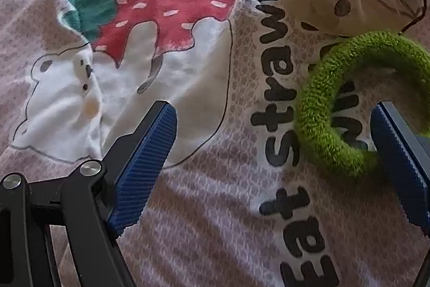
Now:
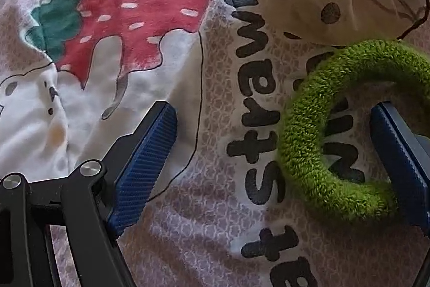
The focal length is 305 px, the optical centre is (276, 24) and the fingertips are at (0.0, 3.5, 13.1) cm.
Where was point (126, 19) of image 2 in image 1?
[161, 8]
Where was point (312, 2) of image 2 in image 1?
[326, 0]
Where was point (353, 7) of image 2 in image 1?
[362, 4]
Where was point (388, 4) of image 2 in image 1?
[391, 3]
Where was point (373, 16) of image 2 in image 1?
[378, 13]
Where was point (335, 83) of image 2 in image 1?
[344, 64]
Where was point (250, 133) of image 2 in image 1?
[271, 107]
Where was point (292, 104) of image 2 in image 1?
[308, 81]
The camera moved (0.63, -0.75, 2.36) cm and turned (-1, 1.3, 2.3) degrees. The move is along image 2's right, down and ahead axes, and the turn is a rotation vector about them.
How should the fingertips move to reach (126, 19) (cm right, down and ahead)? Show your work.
Same point in image 1: (161, 8)
Lens distortion: too large to triangulate
Estimated depth ≈ 14.6 cm
Right of the camera ≈ -7.8 cm
Down from the camera ≈ -0.3 cm
Offset = (right, down, depth) - fingertips = (-7.8, -0.3, 14.6) - (0.0, 3.5, 13.1) = (-7.8, -3.8, 1.5) cm
Would closing now pinch that exact spot? no
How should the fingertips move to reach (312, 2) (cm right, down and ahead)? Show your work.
Same point in image 1: (326, 0)
Lens distortion: small
Without the rotation = (326, 0) rotated by (1, -1.3, -2.3) degrees = (318, -7)
Disparity in y = -7 - 2 = -9 px, too small to triangulate
Estimated depth ≈ 12.2 cm
Right of the camera = (x - centre x) * depth / focal length = (312 - 276) * 12.2 / 305 = 1.4 cm
Down from the camera = (y - centre y) * depth / focal length = (2 - 24) * 12.2 / 305 = -0.9 cm
Offset = (right, down, depth) - fingertips = (1.4, -0.9, 12.2) - (0.0, 3.5, 13.1) = (1.4, -4.4, -0.9) cm
Would closing now pinch that exact spot? no
